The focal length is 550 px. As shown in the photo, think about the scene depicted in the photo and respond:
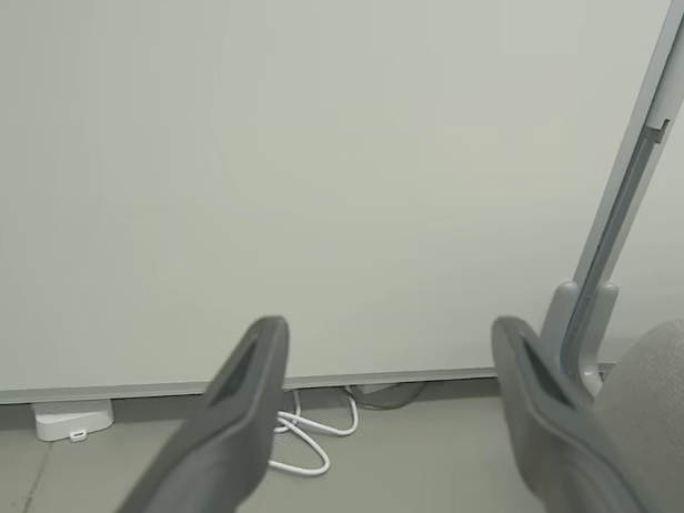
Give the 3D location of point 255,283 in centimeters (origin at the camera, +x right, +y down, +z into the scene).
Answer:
(-10.8, 3.5, 71.3)

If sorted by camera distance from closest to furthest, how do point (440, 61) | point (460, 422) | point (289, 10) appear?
point (289, 10)
point (440, 61)
point (460, 422)

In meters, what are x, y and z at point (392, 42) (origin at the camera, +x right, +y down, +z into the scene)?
(0.058, -0.237, 0.616)

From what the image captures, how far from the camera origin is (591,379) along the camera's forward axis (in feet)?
2.858

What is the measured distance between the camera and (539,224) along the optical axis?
2.491 feet

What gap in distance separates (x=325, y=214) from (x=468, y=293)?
250 mm

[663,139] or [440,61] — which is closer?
[440,61]

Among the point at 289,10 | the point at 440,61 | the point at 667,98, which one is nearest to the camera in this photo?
the point at 289,10

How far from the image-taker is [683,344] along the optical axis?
1.706 ft

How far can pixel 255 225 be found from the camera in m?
0.679

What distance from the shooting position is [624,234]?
0.795 metres

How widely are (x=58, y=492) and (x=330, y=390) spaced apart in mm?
396

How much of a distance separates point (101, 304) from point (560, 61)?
63.3 centimetres

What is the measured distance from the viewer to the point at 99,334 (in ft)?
2.301

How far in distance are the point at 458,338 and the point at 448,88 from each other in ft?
1.221

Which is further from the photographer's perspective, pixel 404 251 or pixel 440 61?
pixel 404 251

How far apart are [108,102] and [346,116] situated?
24.8 cm

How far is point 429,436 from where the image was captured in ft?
2.662

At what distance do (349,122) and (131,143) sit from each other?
236mm

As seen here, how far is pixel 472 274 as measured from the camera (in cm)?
77.5

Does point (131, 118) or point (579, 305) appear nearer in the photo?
point (131, 118)

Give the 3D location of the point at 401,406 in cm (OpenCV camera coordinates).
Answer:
(9.8, 24.6, 86.9)

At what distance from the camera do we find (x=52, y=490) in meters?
0.670
